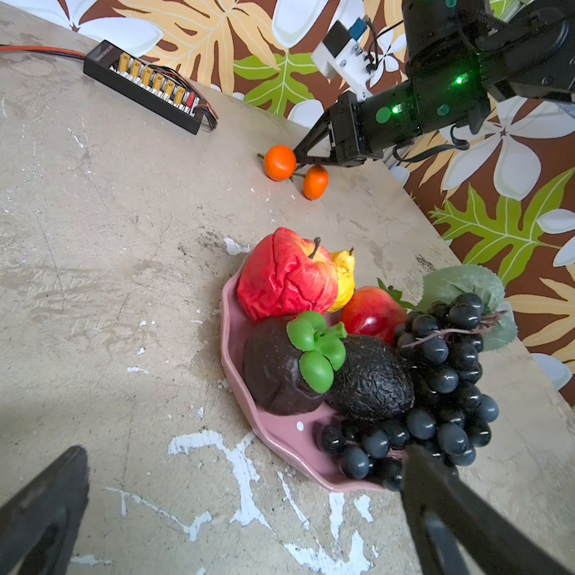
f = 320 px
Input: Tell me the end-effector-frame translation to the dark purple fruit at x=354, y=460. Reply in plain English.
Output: Measured from the fingertips in the gripper frame, the dark purple fruit at x=354, y=460 lies 7.2 centimeters right, 10.3 centimeters down and 7.7 centimeters forward.
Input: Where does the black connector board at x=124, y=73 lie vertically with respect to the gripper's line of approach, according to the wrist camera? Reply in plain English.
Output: In the wrist camera image, the vertical offset of the black connector board from the gripper's pointing line is 12.4 centimeters up.
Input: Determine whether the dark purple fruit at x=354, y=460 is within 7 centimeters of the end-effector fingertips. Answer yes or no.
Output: No.
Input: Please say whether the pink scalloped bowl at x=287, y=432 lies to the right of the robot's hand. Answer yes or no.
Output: Yes.
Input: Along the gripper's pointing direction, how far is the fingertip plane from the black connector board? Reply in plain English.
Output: Moving straight along its axis, the tool tip reaches the level of the black connector board after 37.8 centimeters.
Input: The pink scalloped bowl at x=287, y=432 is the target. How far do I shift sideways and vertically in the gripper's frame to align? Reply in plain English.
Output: To line the gripper up with the pink scalloped bowl at x=287, y=432 in its own frame, it should move 2.9 centimeters right and 9.7 centimeters down.
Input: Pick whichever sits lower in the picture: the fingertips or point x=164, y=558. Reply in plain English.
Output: In the picture, point x=164, y=558 appears lower than the fingertips.
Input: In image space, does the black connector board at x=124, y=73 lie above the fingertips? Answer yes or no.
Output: Yes.
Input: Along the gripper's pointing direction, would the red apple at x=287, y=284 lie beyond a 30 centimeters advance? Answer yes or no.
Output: No.
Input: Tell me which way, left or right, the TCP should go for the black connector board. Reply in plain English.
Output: To reach the black connector board, the hand has to go left.
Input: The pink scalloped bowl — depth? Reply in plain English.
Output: The estimated depth of the pink scalloped bowl from the camera is 22.2 centimeters.
